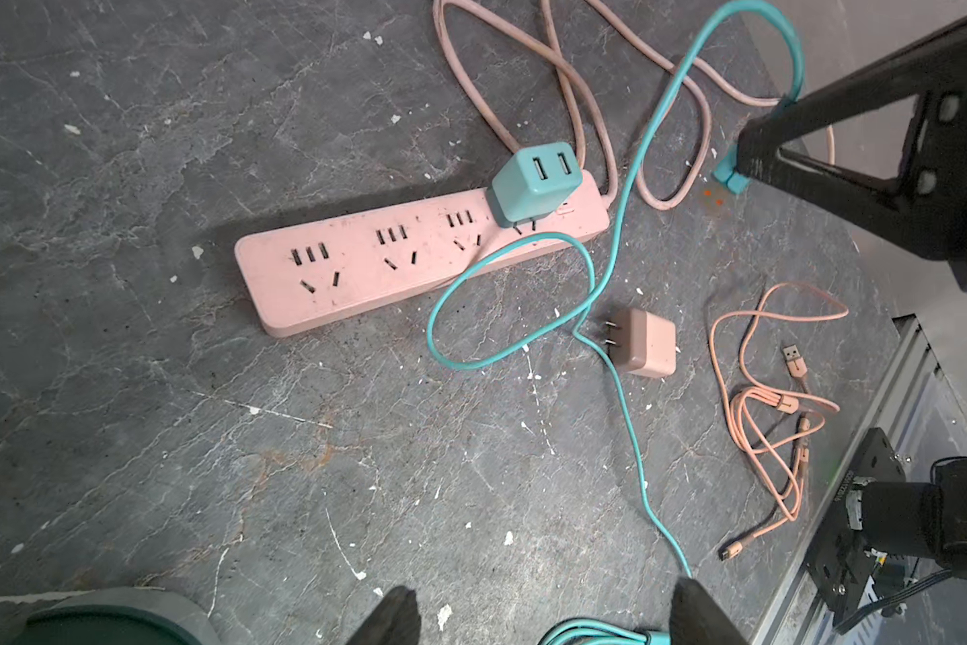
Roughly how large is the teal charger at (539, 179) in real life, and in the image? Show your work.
Actual span ≈ 5.6 cm
Opposite edges: (488, 199), (578, 166)
Span in the image = √((578 − 488)² + (199 − 166)²) = 96 px
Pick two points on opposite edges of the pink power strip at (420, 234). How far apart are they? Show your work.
Actual span ≈ 4.6 cm
Opposite edges: (411, 203), (437, 287)
Span in the image = √((437 − 411)² + (287 − 203)²) = 88 px
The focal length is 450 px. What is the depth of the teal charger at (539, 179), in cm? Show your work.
Distance = focal length × actual span / span in the image = 450 × 5.6 / 96 = 26.2 cm
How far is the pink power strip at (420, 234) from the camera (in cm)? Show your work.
Distance = focal length × actual span / span in the image = 450 × 4.6 / 88 = 23.5 cm
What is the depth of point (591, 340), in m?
0.33
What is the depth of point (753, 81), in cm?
52.8
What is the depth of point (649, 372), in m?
0.33
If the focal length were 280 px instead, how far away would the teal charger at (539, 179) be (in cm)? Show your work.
Distance = focal length × actual span / span in the image = 280 × 5.6 / 96 = 16.3 cm
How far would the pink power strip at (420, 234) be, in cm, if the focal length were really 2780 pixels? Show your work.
Distance = focal length × actual span / span in the image = 2780 × 4.6 / 88 = 145.3 cm
